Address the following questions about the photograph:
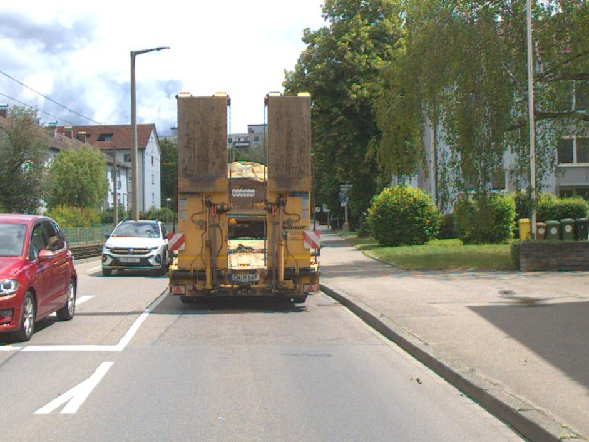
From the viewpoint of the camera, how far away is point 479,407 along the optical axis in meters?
8.95

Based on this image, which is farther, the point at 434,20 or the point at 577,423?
the point at 434,20

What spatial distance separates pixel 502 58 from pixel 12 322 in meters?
19.0

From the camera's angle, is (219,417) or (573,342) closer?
(219,417)

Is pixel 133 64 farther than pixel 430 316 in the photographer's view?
Yes

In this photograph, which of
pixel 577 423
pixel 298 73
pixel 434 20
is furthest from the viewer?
pixel 298 73

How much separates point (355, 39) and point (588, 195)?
689 inches

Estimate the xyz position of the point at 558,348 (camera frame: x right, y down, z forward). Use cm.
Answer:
(291, 134, 1131)

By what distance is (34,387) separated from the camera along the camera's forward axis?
379 inches

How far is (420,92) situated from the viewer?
30548 millimetres

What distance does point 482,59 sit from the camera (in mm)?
28284

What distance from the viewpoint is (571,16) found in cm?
3174

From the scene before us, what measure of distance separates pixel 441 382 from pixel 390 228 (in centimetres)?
3539

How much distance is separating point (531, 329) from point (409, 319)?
84.9 inches

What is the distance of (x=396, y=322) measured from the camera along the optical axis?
14.5m

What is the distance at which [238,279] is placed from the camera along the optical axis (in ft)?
54.7

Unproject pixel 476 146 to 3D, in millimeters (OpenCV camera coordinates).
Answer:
(5240, -2052, 29467)

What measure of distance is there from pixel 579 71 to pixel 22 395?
82.0 ft

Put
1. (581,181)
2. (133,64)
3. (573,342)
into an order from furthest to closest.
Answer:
(581,181)
(133,64)
(573,342)

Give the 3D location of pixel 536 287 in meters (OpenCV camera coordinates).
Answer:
(4.98, 1.31, 21.09)

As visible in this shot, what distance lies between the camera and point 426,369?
36.3 ft

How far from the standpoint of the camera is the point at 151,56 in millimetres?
50222

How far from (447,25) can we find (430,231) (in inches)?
716
